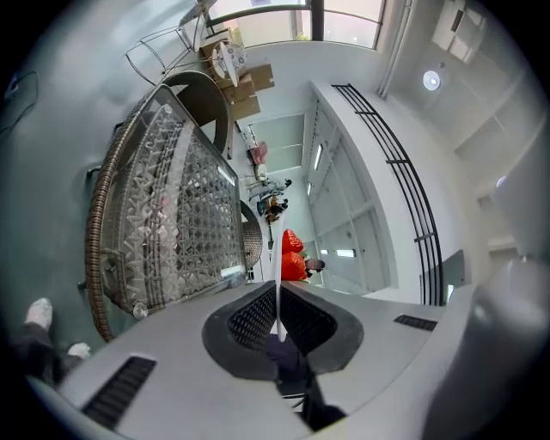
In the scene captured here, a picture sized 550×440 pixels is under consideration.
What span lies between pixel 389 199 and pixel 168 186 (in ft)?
7.513

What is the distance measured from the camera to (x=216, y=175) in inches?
19.64

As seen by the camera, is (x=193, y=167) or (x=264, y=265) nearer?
(x=193, y=167)

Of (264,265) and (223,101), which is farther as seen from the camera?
(264,265)

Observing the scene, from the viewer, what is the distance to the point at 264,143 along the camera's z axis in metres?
4.504

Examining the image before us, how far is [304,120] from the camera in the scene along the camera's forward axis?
12.209 feet

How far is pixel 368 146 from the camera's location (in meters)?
1.738

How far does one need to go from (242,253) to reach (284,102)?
4.342m

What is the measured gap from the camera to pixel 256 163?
496.6cm

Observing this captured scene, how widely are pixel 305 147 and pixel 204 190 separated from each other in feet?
18.417

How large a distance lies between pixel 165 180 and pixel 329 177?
4203 millimetres

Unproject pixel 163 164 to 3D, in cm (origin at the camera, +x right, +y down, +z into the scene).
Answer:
(-26.4, -12.8, 23.8)

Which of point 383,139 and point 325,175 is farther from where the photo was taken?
point 325,175

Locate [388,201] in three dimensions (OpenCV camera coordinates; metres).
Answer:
(1.628, -0.246, 1.505)

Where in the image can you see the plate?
(278,289)

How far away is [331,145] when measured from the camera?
111.90 inches

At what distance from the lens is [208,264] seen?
0.357 meters

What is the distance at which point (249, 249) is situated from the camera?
0.927 m
